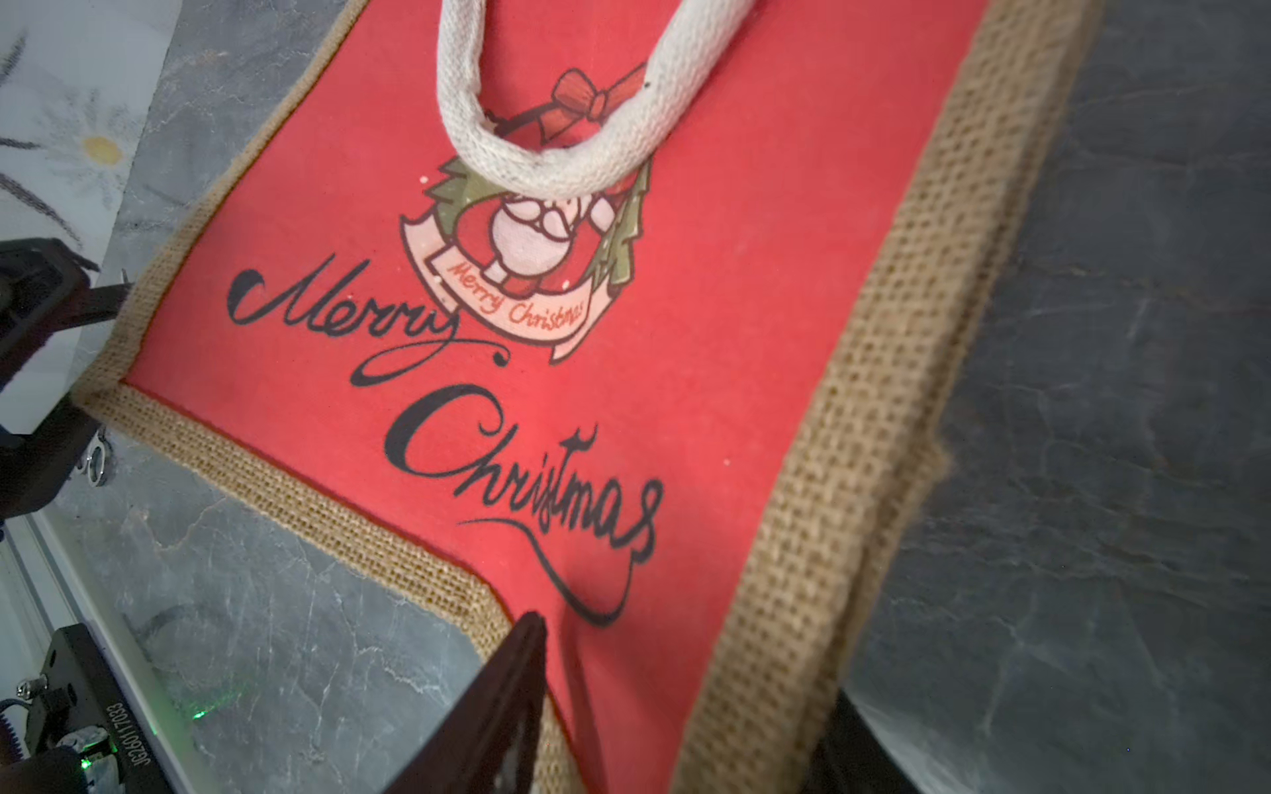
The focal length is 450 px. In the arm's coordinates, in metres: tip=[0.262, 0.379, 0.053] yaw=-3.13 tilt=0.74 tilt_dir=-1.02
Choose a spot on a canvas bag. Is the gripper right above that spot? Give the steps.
Canvas bag: pixel (373, 354)
Going straight down, the gripper lands at: (648, 641)
Gap right in the image ~ -0.095 m
Gap up in the image ~ 0.066 m
Image right, in the arm's axes = (cos(yaw), sin(yaw)) = (cos(-3.13), sin(-3.13)) = (-1.000, -0.012)
Image up, in the arm's axes = (-sin(yaw), cos(yaw)) = (0.012, -1.000)
Move = gap right * image right + gap up * image up = -0.095 * (-1.000, -0.012) + 0.066 * (0.012, -1.000) = (0.096, -0.065) m
New position = tip + move = (0.262, 0.379) + (0.096, -0.065) = (0.358, 0.314) m
Distance to move = sqrt(0.096**2 + (-0.065)**2) = 0.116 m
Lined up (within 0.02 m)? 0.116 >= 0.02, so no
